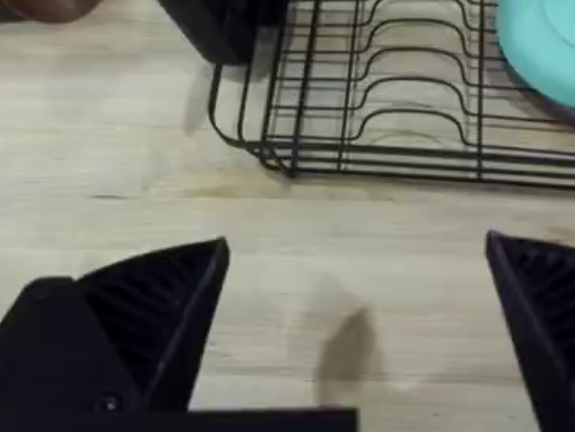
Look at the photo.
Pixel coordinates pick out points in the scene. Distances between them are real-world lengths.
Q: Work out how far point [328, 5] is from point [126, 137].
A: ~21.7 cm
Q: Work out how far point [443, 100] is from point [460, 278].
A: ~15.4 cm
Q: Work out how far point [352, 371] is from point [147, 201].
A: ~21.7 cm
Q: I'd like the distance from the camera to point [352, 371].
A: ~42.1 cm
